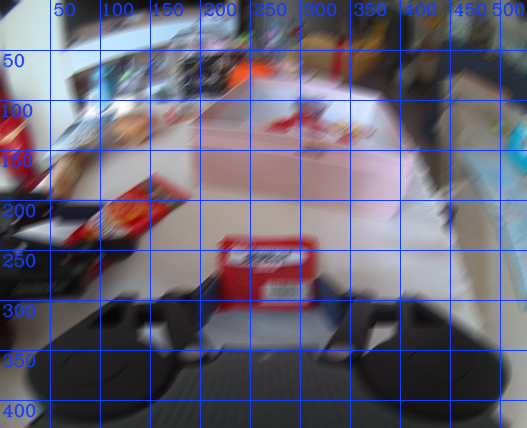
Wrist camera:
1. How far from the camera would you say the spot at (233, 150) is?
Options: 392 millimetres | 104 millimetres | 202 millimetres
202 millimetres
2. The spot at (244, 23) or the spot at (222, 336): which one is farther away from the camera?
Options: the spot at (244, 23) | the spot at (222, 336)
the spot at (244, 23)
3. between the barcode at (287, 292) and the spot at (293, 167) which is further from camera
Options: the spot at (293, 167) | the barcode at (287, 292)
the spot at (293, 167)
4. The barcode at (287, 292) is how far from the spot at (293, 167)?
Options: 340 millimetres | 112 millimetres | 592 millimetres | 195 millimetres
112 millimetres
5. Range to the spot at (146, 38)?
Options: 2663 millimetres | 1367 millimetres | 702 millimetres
1367 millimetres
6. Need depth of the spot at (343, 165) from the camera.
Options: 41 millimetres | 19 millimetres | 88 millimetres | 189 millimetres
189 millimetres
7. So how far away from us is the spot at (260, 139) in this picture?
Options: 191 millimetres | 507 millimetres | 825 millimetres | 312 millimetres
191 millimetres
